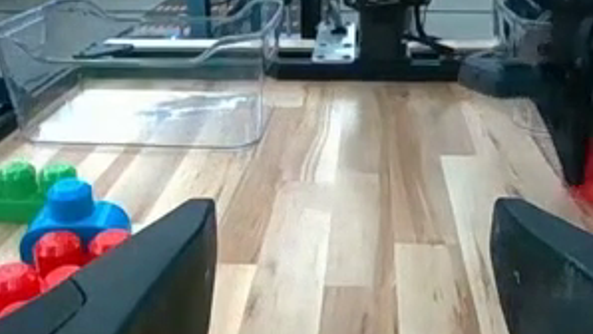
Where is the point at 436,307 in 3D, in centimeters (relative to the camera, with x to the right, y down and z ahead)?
(8.1, 8.0, 37.6)

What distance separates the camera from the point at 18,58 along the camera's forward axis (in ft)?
2.024

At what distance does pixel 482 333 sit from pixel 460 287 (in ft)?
0.135

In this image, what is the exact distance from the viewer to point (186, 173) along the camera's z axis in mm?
540

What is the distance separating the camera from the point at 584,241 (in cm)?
8.8

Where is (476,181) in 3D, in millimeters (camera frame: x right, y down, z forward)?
(143, 11, 512)

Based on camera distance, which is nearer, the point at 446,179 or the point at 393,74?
the point at 446,179

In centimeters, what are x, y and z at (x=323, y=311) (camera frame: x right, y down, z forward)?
(1.6, 8.2, 37.5)

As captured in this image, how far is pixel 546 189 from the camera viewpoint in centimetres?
49.8

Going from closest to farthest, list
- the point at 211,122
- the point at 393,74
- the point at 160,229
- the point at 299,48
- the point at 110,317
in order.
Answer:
the point at 110,317 < the point at 160,229 < the point at 211,122 < the point at 393,74 < the point at 299,48

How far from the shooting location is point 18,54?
0.616m

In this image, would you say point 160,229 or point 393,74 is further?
point 393,74

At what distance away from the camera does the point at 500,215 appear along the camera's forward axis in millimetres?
105

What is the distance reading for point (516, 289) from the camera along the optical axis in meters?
0.098

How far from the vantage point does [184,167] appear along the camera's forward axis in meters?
0.548

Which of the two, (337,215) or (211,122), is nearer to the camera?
(337,215)

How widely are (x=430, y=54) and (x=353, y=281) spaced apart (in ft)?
1.447

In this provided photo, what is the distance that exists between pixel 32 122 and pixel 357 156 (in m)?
0.329

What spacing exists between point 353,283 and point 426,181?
14.6 cm

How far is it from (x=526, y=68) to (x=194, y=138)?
0.982ft

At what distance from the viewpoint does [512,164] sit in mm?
540

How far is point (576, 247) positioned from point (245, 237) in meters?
0.370

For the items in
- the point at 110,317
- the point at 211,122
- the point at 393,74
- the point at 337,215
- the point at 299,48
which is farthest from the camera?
the point at 299,48
